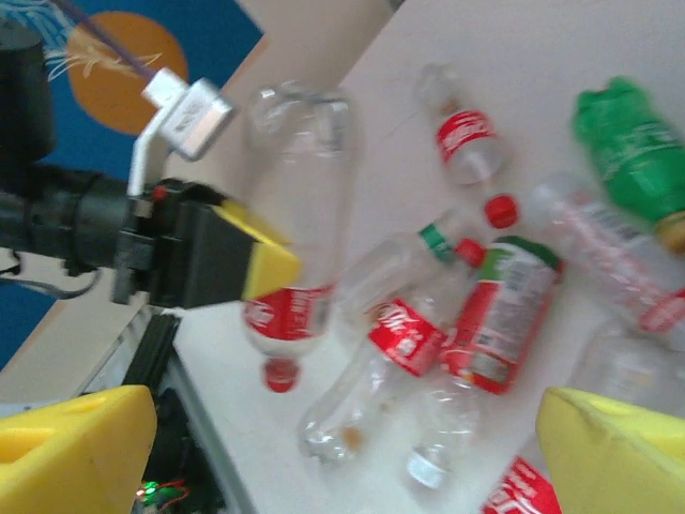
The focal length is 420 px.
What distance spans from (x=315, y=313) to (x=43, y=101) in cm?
19.5

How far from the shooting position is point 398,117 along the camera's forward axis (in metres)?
0.588

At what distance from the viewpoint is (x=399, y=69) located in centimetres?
63.8

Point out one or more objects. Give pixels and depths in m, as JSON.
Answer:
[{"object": "red-labelled bottle", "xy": [298, 193], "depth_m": 0.241}]

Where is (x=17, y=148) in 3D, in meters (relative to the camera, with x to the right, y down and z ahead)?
(-0.168, -0.057, 0.217)

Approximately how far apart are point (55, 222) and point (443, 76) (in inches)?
17.29

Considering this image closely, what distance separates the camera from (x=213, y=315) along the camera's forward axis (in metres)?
0.623

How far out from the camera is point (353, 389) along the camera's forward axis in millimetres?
404

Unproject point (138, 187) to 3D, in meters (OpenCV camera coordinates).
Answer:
(-0.115, -0.039, 0.238)

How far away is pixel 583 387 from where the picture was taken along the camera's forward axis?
1.023ft

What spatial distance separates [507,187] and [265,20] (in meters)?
0.479

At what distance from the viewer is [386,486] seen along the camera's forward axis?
14.40 inches

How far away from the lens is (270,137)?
0.225m

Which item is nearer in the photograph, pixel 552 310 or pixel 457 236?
pixel 552 310

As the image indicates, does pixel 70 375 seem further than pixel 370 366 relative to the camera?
Yes

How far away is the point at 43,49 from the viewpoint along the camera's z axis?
8.32 inches

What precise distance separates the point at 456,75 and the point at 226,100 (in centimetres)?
36.9

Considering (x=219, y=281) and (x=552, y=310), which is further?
(x=552, y=310)
